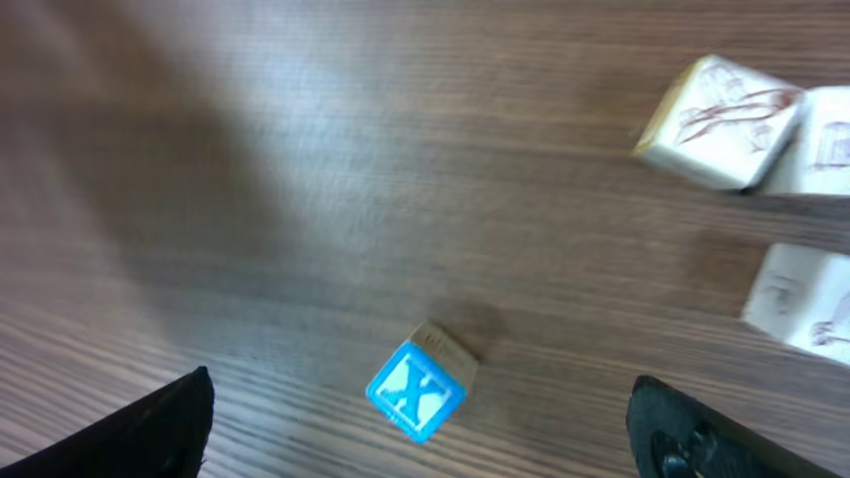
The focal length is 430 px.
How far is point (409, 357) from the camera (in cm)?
15.8
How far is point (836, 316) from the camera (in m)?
0.124
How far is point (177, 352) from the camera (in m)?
0.224
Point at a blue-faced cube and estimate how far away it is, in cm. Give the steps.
Location: (417, 391)
Endpoints: (391, 418), (458, 345)
Apparent span = √((458 - 391)² + (418 - 345)²) = 99 px
Actual span ≈ 4.0 cm
Distance from the camera = focal length × actual span / apparent span = 430 × 4.0 / 99 = 17.4 cm
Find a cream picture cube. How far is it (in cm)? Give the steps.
Location: (798, 304)
Endpoints: (793, 345), (826, 251)
Apparent span = √((826 - 793)² + (345 - 251)²) = 100 px
Actual span ≈ 2.9 cm
Distance from the camera = focal length × actual span / apparent span = 430 × 2.9 / 100 = 12.5 cm
